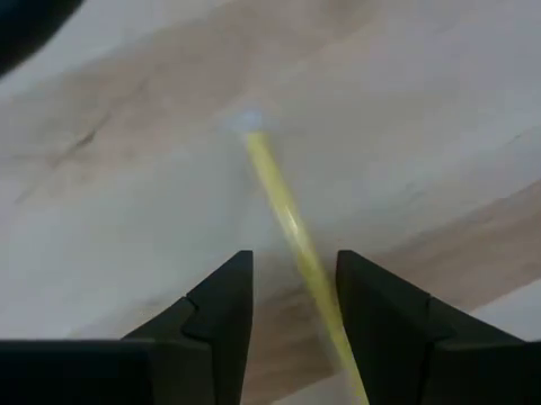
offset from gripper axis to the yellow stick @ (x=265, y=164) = Left 0 inches and up 1 inch.
